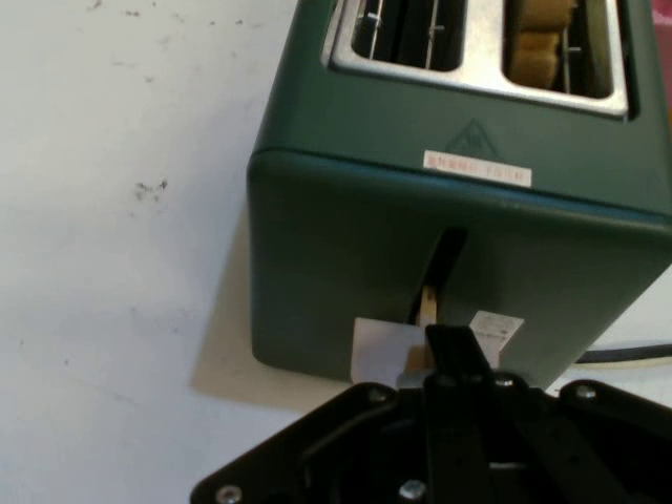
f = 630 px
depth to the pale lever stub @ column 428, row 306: 21.7 cm.
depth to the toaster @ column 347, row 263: 21.1 cm.
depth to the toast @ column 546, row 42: 21.3 cm.
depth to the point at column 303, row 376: 32.0 cm.
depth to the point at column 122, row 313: 32.9 cm.
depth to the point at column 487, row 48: 20.5 cm.
